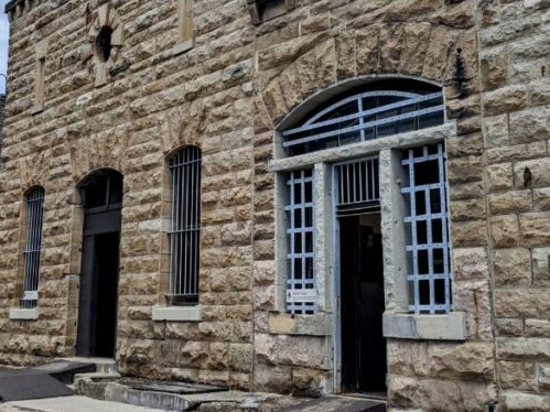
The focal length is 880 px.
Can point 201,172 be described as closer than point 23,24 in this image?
Yes

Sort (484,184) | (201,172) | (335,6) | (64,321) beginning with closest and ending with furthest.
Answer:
(484,184), (335,6), (201,172), (64,321)

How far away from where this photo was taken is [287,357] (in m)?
9.36

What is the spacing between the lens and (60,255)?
13.3 metres

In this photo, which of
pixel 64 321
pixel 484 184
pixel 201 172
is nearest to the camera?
pixel 484 184

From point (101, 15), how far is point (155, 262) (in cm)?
412

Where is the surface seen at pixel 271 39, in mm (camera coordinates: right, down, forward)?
(-35, -1901, 9958)

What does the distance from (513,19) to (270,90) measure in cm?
310

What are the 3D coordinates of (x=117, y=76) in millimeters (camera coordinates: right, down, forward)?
(-2275, -1867, 12530)

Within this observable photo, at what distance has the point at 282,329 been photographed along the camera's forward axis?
371 inches

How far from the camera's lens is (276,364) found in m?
9.49

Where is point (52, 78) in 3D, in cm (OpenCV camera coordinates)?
(-364, -207, 1411)

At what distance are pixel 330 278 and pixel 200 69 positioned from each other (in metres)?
3.39

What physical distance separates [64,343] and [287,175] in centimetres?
508

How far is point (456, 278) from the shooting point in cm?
780

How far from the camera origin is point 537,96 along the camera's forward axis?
732 centimetres

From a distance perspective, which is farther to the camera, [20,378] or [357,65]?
[20,378]

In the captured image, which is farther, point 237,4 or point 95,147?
point 95,147

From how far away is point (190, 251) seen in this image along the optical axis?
36.5 feet

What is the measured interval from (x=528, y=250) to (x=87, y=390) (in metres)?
5.94

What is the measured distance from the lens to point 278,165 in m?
9.69

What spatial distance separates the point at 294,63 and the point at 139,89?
127 inches

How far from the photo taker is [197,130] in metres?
10.8
